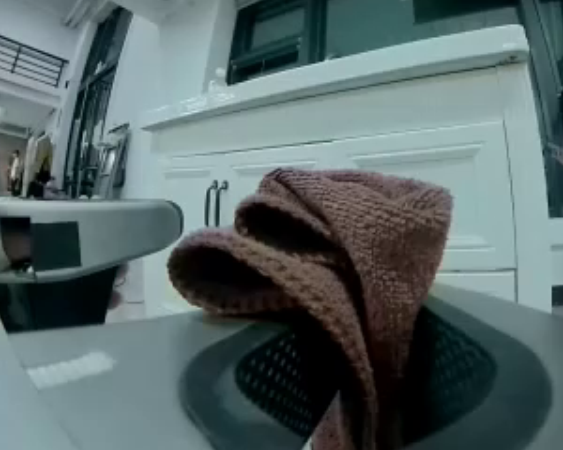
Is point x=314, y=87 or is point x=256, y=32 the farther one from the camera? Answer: Point x=256, y=32.
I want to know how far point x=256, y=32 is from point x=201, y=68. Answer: Approx. 0.67 metres.
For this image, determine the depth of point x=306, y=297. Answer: Approx. 0.09 metres.
